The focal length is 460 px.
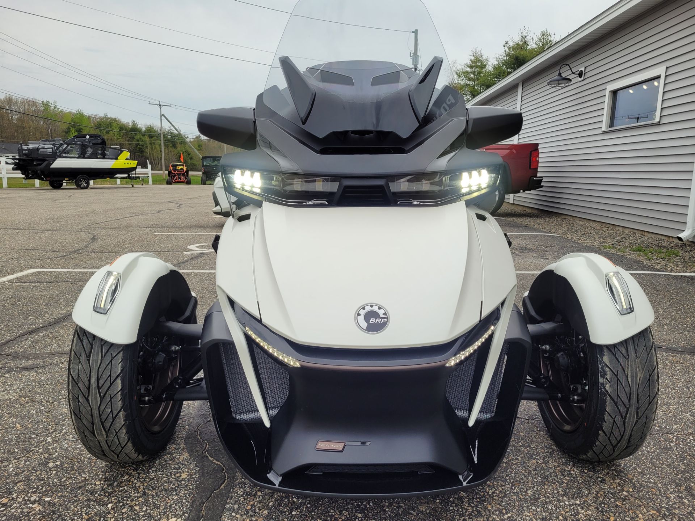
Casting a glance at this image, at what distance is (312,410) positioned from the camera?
1.34 meters

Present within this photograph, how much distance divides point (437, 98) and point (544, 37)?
51877 mm

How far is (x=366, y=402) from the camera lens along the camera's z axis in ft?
4.29

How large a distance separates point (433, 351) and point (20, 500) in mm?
1585

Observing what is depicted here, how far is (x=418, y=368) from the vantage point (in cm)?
127

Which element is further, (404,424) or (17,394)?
(17,394)

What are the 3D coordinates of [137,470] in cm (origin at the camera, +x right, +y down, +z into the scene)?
(-84, 84, 184)

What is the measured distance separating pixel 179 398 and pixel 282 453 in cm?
62

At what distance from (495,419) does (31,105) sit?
80.1 metres

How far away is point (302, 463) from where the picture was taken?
129 cm

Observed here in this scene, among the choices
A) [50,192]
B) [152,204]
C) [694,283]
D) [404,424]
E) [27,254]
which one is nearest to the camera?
[404,424]

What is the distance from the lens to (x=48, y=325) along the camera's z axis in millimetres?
3508

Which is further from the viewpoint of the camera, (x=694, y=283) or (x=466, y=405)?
(x=694, y=283)

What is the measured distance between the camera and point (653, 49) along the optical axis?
8297mm

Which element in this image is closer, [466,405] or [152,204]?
[466,405]

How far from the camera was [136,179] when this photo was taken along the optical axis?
29.5 meters

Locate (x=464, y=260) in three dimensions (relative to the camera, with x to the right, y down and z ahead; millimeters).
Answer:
(366, -1, 1439)

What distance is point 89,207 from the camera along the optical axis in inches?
518

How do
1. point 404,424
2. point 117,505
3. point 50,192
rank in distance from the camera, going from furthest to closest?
point 50,192 → point 117,505 → point 404,424

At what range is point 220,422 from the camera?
1485 millimetres

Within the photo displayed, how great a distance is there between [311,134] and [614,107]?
10372mm

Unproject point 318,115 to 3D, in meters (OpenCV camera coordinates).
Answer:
(-0.10, -0.50, 1.57)

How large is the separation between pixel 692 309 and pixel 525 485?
321 cm
